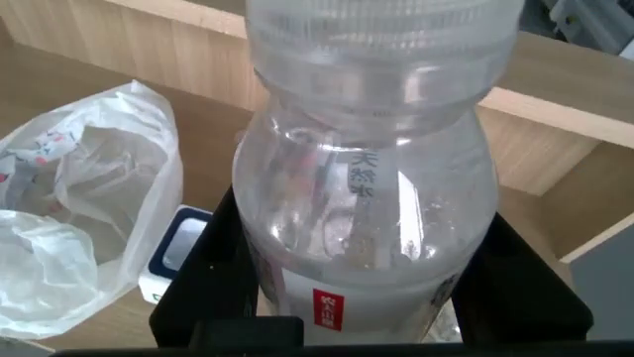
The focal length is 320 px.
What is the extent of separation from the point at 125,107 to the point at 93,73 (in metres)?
0.31

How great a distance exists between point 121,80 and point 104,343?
499mm

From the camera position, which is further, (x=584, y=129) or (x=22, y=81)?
(x=22, y=81)

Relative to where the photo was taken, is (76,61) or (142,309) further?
(76,61)

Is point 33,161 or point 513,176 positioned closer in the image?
point 33,161

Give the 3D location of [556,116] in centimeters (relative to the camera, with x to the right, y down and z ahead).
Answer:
(25.2, -6.4, 33.5)

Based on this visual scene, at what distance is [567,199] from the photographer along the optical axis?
1.818 feet

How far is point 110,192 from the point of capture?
0.48 meters

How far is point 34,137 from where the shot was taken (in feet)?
1.43

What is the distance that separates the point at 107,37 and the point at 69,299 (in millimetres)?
501

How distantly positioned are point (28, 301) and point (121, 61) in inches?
18.94

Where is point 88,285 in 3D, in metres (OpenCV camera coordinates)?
(-0.243, 0.115, 0.343)

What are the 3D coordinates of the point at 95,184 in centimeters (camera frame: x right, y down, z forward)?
(-33.0, 1.1, 48.1)

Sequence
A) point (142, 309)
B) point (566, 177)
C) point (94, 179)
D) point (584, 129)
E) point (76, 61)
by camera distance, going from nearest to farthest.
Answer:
point (584, 129) → point (142, 309) → point (94, 179) → point (566, 177) → point (76, 61)

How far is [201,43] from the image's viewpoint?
57.4 centimetres

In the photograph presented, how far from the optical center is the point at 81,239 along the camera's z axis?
36.3cm

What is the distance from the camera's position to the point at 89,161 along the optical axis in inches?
19.34

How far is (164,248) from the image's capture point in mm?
388

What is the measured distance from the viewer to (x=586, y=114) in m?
0.33

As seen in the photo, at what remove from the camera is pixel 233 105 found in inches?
25.78

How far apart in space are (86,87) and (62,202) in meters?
0.29

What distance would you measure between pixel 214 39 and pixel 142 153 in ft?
0.76

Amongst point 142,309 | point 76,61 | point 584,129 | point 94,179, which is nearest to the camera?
point 584,129
